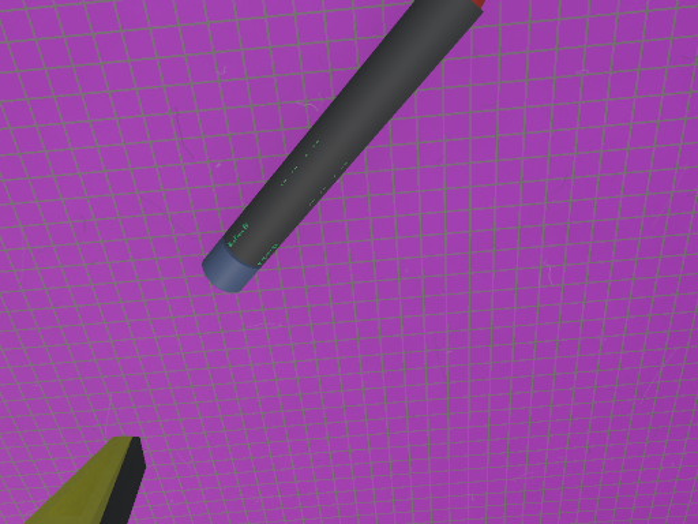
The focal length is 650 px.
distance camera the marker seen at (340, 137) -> From the lens, the marker seen at (340, 137) is about 0.186 m away.
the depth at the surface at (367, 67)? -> From where the picture was taken, the surface at (367, 67) is about 0.181 m away.
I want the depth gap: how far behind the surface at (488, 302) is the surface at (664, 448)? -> Seen from the camera, the surface at (664, 448) lies further off than the surface at (488, 302) by about 0.040 m.
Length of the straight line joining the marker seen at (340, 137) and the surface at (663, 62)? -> A string stretched from the marker seen at (340, 137) to the surface at (663, 62) would measure 0.099 m.
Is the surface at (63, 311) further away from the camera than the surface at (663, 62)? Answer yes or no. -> yes
